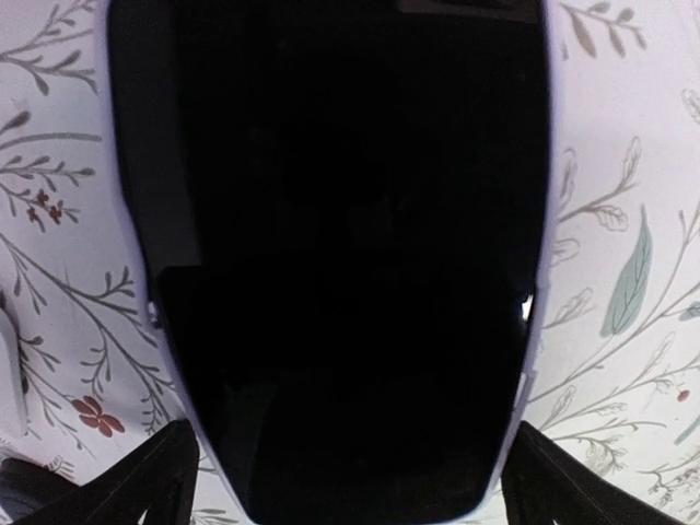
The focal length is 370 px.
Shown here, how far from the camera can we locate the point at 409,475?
0.301 ft

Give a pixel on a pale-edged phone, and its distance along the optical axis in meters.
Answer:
(340, 252), 0.069 meters

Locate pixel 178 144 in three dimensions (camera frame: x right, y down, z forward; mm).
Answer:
(-31, -21, 63)

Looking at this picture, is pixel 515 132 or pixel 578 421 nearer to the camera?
pixel 515 132

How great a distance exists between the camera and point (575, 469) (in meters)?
0.061

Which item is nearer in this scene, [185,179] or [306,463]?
[185,179]

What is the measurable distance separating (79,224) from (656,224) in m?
0.138

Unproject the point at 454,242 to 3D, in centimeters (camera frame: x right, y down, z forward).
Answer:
(2.0, -0.3, 6.9)

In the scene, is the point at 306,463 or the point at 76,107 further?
the point at 306,463

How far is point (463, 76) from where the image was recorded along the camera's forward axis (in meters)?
0.058

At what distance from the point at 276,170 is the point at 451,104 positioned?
3.3 cm

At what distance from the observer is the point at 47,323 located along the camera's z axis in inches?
3.19

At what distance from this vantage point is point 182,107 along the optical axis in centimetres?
6.0

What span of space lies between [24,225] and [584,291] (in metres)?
0.140

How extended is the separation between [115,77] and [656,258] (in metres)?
0.132

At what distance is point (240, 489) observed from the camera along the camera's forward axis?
97 mm

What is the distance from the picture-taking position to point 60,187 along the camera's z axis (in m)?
0.067

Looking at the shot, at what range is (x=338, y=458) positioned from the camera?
3.51 inches
